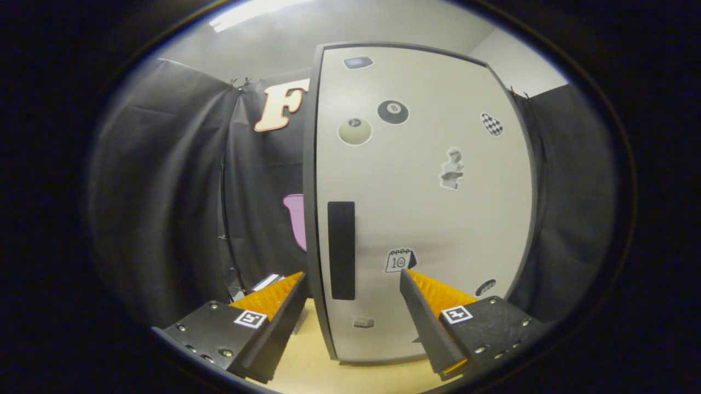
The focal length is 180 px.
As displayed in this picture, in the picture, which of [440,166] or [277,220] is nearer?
[440,166]

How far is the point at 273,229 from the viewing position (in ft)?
2.428

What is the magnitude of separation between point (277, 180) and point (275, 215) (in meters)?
0.178

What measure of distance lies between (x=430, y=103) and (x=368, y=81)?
0.316 ft

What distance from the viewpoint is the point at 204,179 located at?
0.649 m

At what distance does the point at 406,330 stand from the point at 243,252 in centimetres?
85.9

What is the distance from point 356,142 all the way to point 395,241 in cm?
15.1

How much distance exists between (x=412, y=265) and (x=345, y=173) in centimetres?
16.4

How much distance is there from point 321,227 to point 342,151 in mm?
112

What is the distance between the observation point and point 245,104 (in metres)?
0.706

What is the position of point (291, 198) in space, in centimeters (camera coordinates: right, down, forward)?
(-26.0, -2.5, 70.7)

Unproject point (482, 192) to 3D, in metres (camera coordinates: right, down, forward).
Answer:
(0.176, -0.018, 0.203)

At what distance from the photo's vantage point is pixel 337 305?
0.237m

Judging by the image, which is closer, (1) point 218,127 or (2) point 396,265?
(2) point 396,265

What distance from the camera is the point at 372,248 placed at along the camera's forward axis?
0.729ft

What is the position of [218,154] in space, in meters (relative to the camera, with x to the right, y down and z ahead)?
(-0.716, -0.302, 0.704)

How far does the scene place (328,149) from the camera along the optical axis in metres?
0.214

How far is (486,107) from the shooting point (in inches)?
7.44

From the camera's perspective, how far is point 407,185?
21.2 cm

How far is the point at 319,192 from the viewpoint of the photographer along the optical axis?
0.218 m

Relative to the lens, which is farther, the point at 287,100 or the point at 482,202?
the point at 287,100
